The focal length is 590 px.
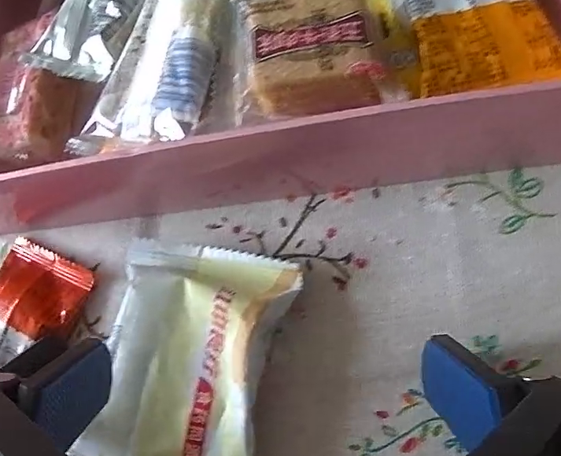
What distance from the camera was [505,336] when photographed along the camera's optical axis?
16.0 centimetres

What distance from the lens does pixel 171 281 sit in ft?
0.595

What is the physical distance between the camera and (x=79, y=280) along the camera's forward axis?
20.9 cm

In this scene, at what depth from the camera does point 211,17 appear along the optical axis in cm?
19.2

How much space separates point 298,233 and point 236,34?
0.232 feet

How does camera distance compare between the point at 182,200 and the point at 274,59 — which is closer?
the point at 274,59

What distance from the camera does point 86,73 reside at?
0.207m

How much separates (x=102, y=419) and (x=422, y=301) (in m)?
0.107

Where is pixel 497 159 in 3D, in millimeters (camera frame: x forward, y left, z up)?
(171, -67, 21)

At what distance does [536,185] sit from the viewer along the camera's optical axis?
0.173 metres

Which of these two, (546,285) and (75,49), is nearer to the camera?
(546,285)

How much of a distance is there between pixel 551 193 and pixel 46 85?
196mm

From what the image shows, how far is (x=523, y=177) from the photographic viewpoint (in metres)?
0.175

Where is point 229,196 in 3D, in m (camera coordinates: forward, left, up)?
(0.196, 0.017, 0.011)

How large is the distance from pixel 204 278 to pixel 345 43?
8.2 cm

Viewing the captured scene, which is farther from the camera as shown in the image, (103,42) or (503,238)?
(103,42)

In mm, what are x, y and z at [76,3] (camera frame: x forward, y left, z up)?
(214, 82, 90)

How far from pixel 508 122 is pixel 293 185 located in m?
0.071

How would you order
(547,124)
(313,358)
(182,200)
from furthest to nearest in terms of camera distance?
(182,200) → (313,358) → (547,124)

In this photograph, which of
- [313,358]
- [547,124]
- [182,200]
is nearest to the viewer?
[547,124]

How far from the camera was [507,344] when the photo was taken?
0.159 m

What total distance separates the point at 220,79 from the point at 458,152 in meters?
0.079

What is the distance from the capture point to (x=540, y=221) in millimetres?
168
